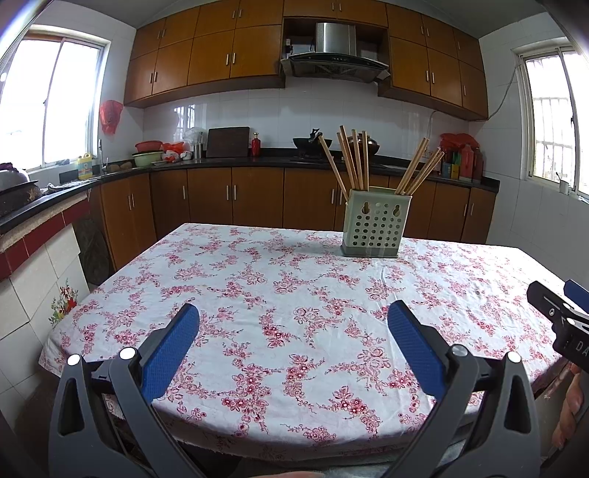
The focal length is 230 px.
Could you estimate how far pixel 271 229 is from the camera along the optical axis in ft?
1.983

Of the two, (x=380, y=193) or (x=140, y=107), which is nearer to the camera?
(x=380, y=193)

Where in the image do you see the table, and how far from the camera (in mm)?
[258,294], 340 mm

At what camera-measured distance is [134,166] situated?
1.869 m

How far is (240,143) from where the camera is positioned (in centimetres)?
197.8

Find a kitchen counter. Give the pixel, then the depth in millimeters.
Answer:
(239, 162), 1578 millimeters

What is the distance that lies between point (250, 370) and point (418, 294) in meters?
0.300

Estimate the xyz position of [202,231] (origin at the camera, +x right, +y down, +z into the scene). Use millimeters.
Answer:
(-247, -21, 579)

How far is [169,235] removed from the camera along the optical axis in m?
0.543

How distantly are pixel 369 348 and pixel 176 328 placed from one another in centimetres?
23.1

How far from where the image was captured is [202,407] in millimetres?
156

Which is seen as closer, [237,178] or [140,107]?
[237,178]

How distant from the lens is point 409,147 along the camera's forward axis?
1941 mm

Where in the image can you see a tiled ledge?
(37, 235)

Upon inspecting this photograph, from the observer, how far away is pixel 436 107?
166.5cm

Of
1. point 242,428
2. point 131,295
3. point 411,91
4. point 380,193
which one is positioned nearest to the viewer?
point 242,428

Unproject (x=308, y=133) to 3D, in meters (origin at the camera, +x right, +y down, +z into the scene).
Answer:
(0.135, -0.991, 1.977)

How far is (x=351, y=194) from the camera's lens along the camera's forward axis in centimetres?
43.1

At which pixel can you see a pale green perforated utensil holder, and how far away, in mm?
[374, 224], 454 mm

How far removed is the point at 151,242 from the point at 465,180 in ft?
9.523

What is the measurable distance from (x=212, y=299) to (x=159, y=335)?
0.253 meters
